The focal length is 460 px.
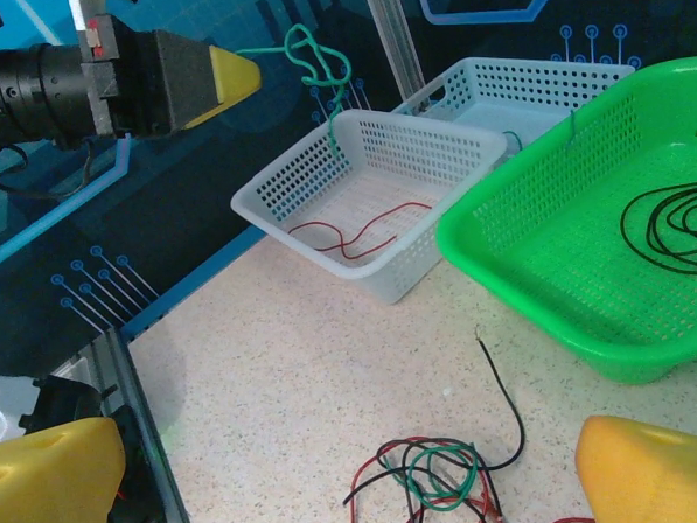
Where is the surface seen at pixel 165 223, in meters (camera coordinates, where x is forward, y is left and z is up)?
(0.775, 0.313, 0.065)

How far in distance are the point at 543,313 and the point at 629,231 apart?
0.215 metres

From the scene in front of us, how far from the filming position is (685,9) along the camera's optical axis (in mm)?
501

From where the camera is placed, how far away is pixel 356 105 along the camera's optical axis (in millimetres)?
896

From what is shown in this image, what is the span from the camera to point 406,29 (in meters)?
0.860

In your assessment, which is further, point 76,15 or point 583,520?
point 583,520

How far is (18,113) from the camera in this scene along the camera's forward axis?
27.4 centimetres

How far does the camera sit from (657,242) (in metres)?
0.465

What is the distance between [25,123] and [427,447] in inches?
14.92

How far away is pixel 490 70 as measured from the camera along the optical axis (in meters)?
0.758

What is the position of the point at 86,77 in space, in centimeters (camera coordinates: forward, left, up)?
(25.7, 14.8, 10.4)

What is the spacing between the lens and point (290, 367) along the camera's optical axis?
558 mm

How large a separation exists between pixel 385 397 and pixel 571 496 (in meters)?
0.189

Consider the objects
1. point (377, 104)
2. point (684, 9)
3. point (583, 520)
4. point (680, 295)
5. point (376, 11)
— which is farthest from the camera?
point (377, 104)

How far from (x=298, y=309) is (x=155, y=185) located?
1.092 feet

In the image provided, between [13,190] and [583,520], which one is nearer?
[583,520]

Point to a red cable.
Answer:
(342,243)

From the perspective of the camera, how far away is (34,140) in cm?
28.9
